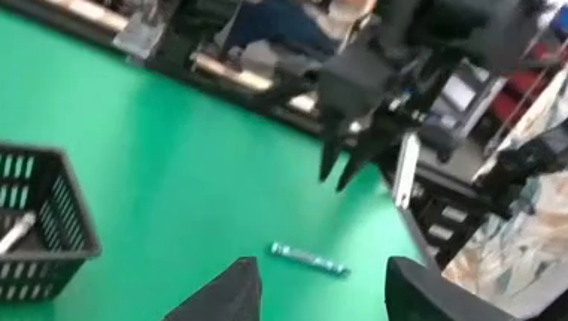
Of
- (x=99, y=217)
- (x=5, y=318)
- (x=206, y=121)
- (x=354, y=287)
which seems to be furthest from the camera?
(x=206, y=121)

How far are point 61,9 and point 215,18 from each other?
0.728 ft

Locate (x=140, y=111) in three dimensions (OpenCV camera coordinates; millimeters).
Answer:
(-172, -58, 583)

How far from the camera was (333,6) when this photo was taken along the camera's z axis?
2.406 meters

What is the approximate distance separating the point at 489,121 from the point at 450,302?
4.354 m

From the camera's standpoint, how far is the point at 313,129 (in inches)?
30.80

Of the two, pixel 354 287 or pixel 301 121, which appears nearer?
pixel 354 287

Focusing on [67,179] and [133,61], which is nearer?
[67,179]

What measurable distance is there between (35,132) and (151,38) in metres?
0.292

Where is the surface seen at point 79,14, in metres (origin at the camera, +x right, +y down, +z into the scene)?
(-0.294, -0.209, 0.705)

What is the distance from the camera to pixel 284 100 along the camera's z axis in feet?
2.482

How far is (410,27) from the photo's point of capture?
41.8 cm

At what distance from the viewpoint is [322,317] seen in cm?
41.5

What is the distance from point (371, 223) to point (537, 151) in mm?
350

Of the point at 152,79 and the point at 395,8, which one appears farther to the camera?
the point at 152,79

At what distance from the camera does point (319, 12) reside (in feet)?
8.070

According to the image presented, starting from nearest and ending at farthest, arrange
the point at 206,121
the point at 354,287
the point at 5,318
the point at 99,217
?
the point at 5,318
the point at 99,217
the point at 354,287
the point at 206,121

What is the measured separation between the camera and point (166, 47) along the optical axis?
692 millimetres

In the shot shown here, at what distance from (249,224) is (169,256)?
0.114 meters

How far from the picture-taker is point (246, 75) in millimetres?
809

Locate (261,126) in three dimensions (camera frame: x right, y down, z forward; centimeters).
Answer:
(-3.4, -5.0, 72.9)

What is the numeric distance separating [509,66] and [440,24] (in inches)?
2.57

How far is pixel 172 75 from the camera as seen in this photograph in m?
0.708
